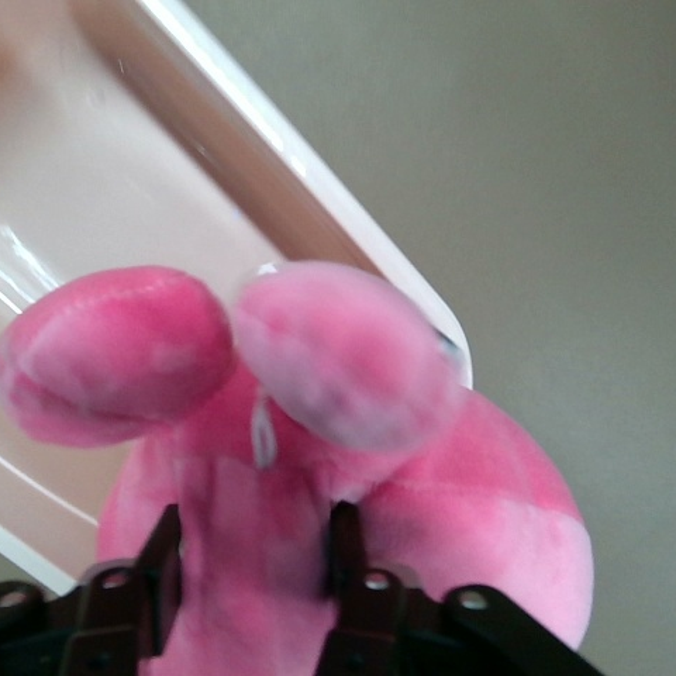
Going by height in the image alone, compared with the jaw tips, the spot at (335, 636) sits lower.
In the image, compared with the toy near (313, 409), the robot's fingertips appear lower.
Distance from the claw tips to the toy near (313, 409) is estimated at 1.9 in.
